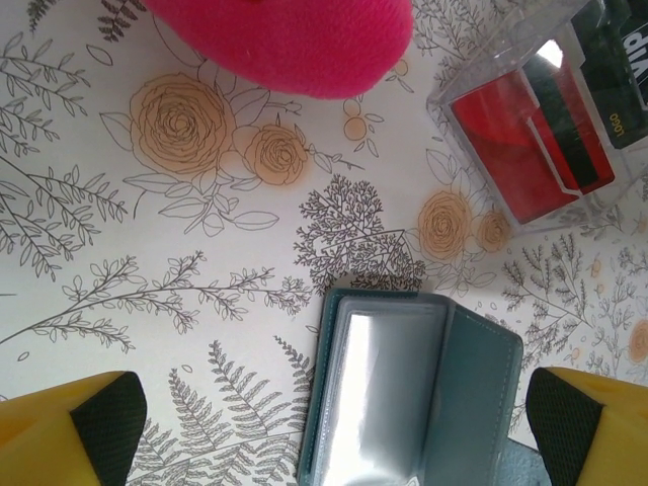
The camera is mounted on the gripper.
**how far is the dark card located at column 612, row 80 off the gripper centerline, left or right? No need to be exact. Tell me briefly.**
Best guess: 150 mm right.

**Left/right offset of the red card located at column 506, row 143 with respect to the end effector? No need to be exact. Tell me briefly.**
Something like 94 mm right.

**How far must I translate sideways so my jaws align with the opened card holder located at column 416, row 394? No need to be exact. Answer in a sentence.**
I'd say 47 mm right.

